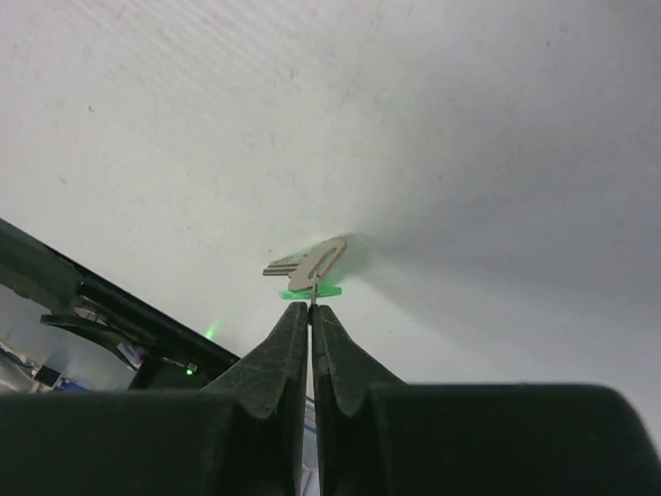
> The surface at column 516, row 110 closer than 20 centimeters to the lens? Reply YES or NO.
YES
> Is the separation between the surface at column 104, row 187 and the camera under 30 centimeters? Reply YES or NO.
YES
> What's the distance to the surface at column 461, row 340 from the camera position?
19.7 centimeters.
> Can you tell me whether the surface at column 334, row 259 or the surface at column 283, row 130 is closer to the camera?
The surface at column 283, row 130 is nearer.
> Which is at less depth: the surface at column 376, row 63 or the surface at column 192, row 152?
The surface at column 376, row 63, I think.
